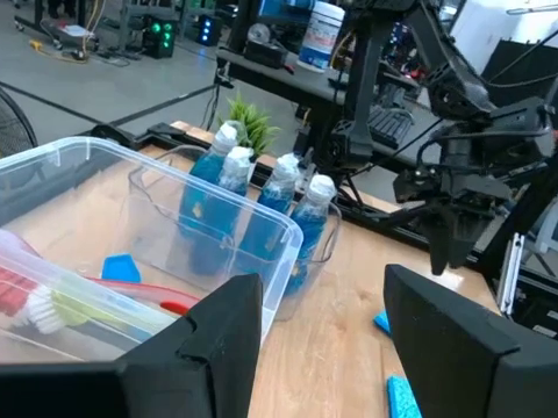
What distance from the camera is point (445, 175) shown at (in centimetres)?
48.3

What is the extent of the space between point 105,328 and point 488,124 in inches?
19.37

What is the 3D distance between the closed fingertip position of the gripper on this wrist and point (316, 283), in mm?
458

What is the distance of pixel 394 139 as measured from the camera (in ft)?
3.583

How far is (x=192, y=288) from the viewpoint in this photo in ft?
1.515

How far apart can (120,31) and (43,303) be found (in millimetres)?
5390

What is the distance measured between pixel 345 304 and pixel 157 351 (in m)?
0.499

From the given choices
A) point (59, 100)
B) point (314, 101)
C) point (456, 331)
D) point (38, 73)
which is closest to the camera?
point (456, 331)

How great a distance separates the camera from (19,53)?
3710 mm

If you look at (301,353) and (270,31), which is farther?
(270,31)

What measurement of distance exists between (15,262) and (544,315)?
34.87 inches

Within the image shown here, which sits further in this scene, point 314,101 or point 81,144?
point 314,101

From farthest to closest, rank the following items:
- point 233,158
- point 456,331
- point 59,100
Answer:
point 59,100 > point 233,158 > point 456,331

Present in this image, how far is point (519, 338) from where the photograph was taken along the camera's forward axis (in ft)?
0.203

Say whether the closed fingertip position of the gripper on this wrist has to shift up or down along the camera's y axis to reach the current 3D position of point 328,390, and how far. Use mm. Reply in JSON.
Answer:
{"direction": "down", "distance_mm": 176}

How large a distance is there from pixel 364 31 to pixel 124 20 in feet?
16.732

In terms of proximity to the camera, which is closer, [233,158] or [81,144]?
[81,144]

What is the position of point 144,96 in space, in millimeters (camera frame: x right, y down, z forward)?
(-1335, -1115, 3762)

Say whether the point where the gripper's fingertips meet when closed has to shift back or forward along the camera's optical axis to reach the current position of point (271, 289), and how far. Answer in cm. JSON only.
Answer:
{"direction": "forward", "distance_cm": 17.3}

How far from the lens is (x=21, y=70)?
338.0cm

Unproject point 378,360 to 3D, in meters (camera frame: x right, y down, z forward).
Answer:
(0.123, 0.188, 0.461)

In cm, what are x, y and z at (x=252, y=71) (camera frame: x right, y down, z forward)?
(-7.9, -41.6, 114.2)

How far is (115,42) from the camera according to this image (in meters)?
4.873

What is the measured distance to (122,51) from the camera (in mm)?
4816

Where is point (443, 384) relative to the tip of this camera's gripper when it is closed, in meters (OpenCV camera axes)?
(0.021, 0.014, -0.037)

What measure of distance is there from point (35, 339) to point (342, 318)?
0.354 metres

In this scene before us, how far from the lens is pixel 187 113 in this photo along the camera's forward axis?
3.724 meters
